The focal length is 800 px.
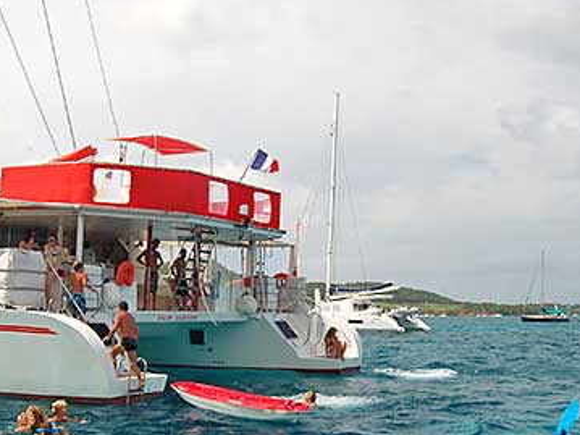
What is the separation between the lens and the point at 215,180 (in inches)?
743

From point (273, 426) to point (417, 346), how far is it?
29682mm

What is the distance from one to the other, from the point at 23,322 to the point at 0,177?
4733mm

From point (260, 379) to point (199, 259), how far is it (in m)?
3.41

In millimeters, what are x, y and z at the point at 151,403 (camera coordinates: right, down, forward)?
(-2653, 3546, 15147)

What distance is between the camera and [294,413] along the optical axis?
1444 centimetres

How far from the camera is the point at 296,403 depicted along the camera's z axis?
14661 millimetres

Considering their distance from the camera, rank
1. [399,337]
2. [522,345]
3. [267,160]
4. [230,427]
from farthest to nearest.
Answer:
[399,337], [522,345], [267,160], [230,427]

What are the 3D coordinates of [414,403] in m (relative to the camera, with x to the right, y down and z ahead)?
(2.65, 3.97, 17.03)

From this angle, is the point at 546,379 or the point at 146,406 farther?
the point at 546,379

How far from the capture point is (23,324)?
14045 mm

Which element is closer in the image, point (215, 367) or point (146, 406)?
point (146, 406)

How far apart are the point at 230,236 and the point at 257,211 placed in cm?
146

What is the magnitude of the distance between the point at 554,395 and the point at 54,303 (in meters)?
12.3

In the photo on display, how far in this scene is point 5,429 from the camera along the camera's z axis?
12096 millimetres

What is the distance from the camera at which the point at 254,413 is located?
14.2 meters

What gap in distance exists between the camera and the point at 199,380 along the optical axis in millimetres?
19970

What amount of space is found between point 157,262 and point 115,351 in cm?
538

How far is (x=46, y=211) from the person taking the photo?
57.3 ft

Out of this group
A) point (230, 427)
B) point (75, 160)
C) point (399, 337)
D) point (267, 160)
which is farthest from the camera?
point (399, 337)

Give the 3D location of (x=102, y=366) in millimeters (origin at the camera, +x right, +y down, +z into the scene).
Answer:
(-3272, 2594, 13865)

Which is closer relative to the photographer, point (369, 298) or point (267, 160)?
point (267, 160)

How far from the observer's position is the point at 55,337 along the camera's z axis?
13.9 meters
